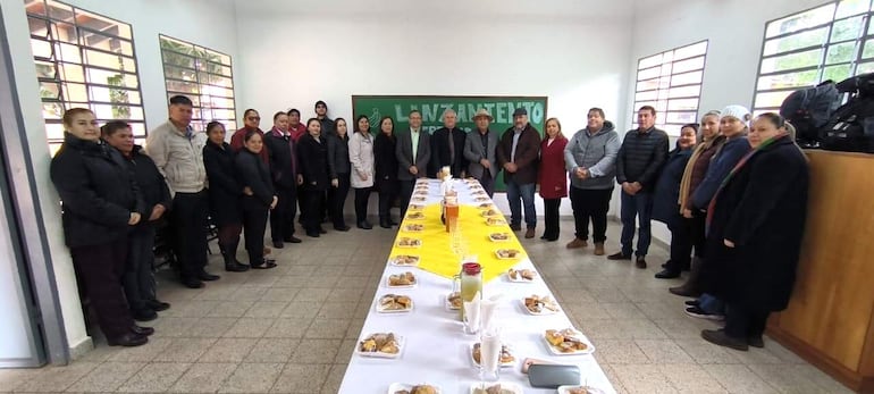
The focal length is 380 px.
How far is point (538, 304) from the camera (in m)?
1.479
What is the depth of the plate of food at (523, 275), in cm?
175.3
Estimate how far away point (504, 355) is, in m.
1.162
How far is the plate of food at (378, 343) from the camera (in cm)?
120.5
